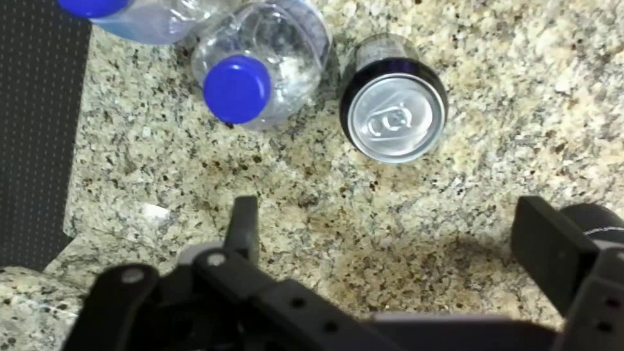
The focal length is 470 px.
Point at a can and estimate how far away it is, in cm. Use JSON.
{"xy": [397, 118], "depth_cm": 27.1}
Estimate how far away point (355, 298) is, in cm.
47.5
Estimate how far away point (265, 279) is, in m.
0.106
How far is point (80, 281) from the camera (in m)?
0.407
